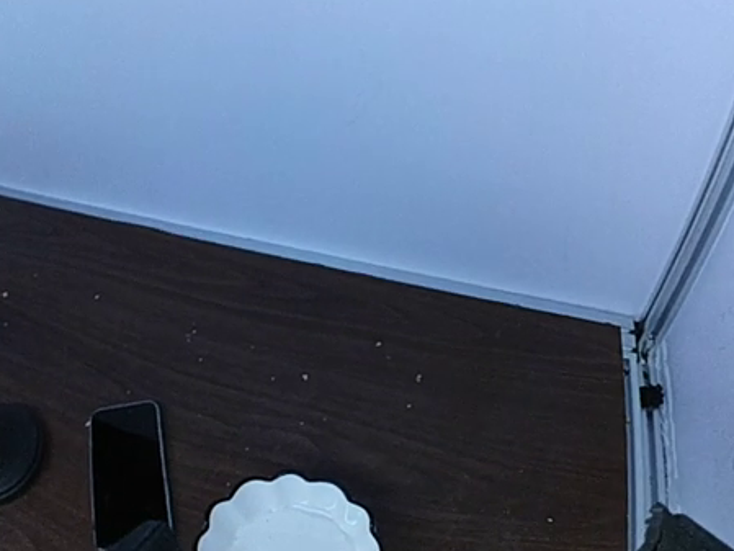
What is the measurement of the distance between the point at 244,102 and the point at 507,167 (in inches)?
11.62

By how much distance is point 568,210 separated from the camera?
1.854ft

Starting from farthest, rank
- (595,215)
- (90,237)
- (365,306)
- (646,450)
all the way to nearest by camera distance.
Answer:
(90,237)
(365,306)
(595,215)
(646,450)

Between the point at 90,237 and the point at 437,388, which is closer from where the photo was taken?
the point at 437,388

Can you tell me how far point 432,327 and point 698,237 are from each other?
308mm

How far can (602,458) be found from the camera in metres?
0.48

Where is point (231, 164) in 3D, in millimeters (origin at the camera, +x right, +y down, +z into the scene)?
(-164, -132, 646)

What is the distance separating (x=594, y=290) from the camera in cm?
62.2

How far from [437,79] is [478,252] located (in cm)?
21.2

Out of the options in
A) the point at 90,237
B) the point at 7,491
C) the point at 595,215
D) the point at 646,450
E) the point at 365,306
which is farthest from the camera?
the point at 90,237

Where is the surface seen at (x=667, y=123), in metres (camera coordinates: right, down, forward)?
(0.291, -0.148, 0.471)

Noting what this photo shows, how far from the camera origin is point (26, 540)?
0.39 meters

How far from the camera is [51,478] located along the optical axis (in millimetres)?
440

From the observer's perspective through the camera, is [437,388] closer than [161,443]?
No

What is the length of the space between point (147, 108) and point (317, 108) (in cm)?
22.5

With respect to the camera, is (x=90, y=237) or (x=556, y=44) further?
(x=90, y=237)

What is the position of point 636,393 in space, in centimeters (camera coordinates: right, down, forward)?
(28.8, 12.8, 53.9)

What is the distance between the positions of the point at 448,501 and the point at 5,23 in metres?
0.78

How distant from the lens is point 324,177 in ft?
2.05

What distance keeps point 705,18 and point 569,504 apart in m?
0.46

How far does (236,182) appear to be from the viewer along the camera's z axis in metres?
0.66

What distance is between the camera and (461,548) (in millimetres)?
418

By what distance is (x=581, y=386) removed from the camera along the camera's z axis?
544 millimetres
